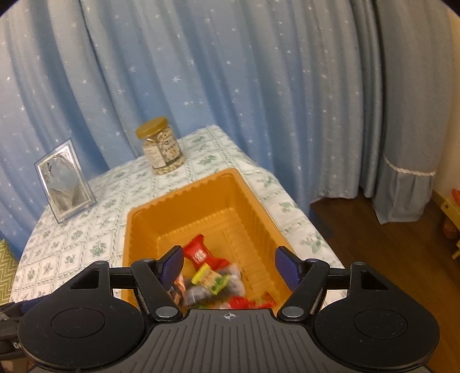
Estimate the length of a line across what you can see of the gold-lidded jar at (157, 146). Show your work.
Real size ≈ 9.2 cm
Opposite edges: (144, 153), (175, 138)
Size in the image = √((175 − 144)² + (153 − 138)²) = 34 px
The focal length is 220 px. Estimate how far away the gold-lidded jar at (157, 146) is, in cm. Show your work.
Depth = focal length × real size / size in the image = 220 × 9.2 / 34 = 59.5 cm
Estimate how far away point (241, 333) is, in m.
0.048
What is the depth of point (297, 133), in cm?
88.6
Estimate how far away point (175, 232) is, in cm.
39.0
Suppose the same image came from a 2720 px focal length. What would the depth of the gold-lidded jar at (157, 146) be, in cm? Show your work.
Depth = focal length × real size / size in the image = 2720 × 9.2 / 34 = 736.0 cm
